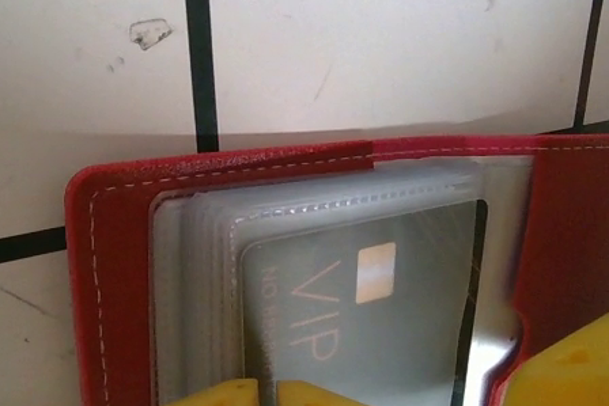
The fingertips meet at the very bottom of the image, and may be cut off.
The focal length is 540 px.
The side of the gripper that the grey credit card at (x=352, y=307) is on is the right.
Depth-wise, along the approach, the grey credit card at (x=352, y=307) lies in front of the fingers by 1.0 cm.
